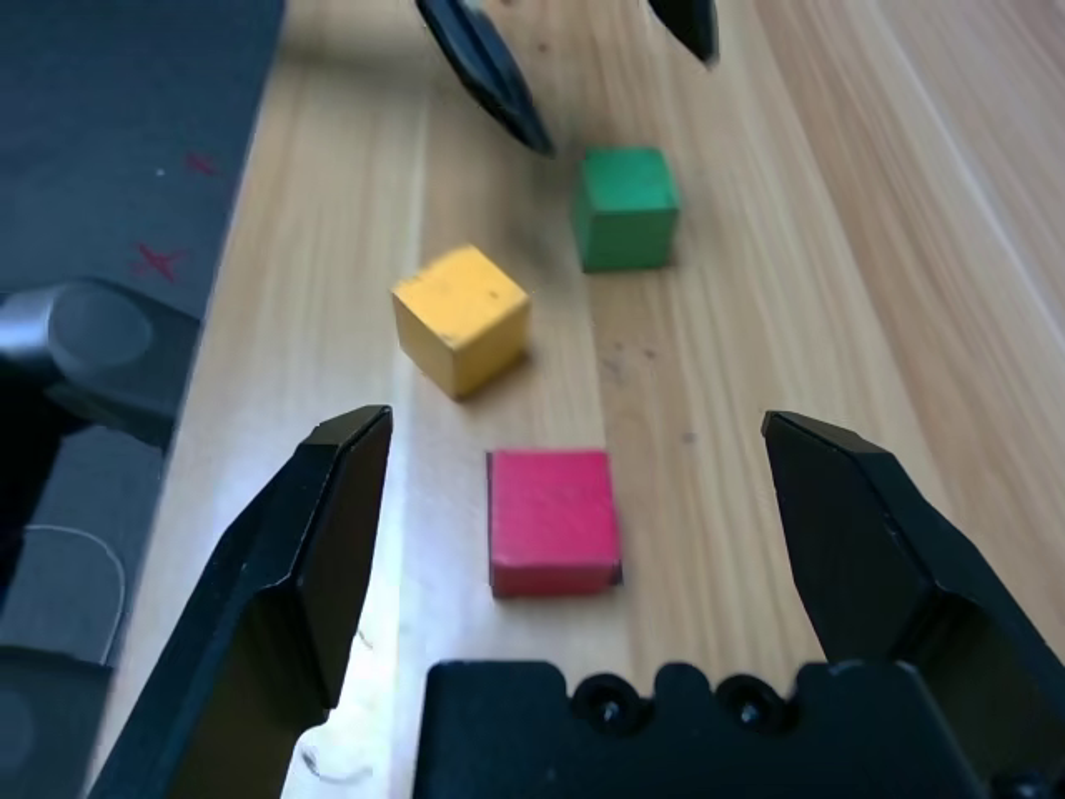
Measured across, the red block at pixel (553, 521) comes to 0.041 metres.
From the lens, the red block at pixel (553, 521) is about 0.210 metres away.
